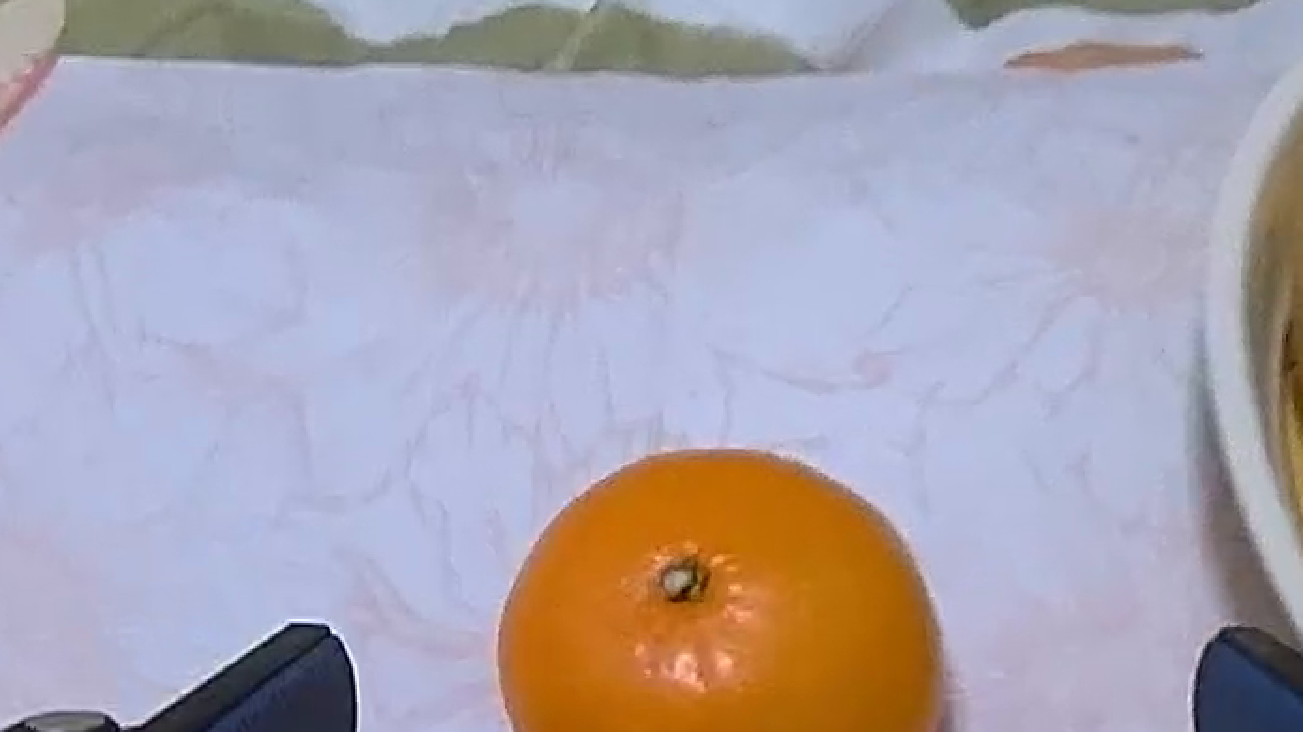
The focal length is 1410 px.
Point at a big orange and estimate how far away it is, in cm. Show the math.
Location: (723, 625)
Endpoints: (498, 665), (939, 665)
Apparent size = 939 - 498 = 441 px
True size ≈ 5.7 cm
Depth = focal length · true size / apparent size = 1410 · 5.7 / 441 = 18.2 cm
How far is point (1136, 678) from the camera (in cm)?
20.7
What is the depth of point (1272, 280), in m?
0.22
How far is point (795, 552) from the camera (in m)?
0.17
